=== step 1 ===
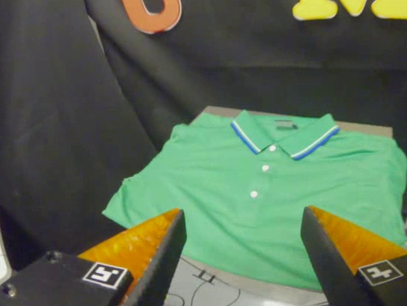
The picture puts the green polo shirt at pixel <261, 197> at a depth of 29.4 centimetres.
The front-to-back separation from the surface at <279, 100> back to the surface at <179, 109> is 25.2 centimetres.
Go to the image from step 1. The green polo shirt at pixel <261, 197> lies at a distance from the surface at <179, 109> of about 78.1 centimetres.
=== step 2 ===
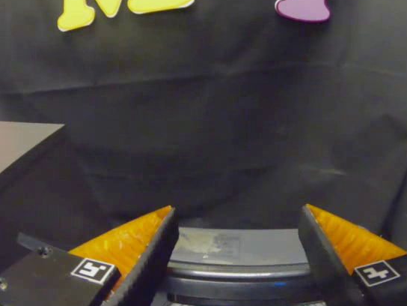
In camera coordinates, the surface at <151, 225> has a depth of 13.4 centimetres.
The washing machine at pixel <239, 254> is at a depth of 29.7 centimetres.
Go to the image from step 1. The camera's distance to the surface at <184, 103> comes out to 95.7 centimetres.
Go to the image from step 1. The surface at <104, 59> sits 85.7 centimetres from the camera.
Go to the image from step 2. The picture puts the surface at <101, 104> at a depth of 59.4 centimetres.
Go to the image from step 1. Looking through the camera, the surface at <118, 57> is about 88.3 centimetres away.
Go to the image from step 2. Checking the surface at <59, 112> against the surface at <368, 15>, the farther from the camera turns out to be the surface at <59, 112>.
